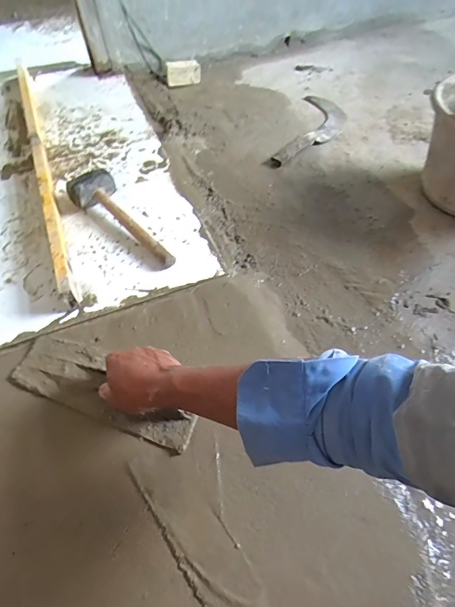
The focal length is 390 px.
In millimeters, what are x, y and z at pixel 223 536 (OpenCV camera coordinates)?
(-5, 280, 463)

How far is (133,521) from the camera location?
1.558ft

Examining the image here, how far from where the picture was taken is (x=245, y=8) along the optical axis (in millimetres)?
1155

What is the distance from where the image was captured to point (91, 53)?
1.110m

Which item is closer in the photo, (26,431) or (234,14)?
(26,431)

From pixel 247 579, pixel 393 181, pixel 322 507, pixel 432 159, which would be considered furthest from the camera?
pixel 393 181

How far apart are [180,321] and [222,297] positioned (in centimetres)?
8.6

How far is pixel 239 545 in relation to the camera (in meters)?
0.456

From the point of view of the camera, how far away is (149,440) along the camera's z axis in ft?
1.735

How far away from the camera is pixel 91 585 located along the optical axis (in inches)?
17.42

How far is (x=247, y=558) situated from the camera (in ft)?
1.472

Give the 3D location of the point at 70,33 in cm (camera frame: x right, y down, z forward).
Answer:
(-54.3, -93.5, 133.2)

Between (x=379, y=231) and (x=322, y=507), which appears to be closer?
(x=322, y=507)

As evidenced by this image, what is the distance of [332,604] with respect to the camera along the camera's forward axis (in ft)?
1.380

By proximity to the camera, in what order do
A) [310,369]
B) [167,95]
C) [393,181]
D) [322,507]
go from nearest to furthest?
[310,369], [322,507], [393,181], [167,95]

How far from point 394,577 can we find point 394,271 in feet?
1.606

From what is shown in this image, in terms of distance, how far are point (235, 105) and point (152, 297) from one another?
712 mm

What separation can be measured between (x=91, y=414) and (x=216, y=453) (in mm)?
188

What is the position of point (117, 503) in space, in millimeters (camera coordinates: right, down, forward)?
(-139, 252, 487)

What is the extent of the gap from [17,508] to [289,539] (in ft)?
1.133

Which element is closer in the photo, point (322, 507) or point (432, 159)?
point (322, 507)

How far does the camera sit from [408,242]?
30.29 inches

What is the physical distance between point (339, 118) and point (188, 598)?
1.072m
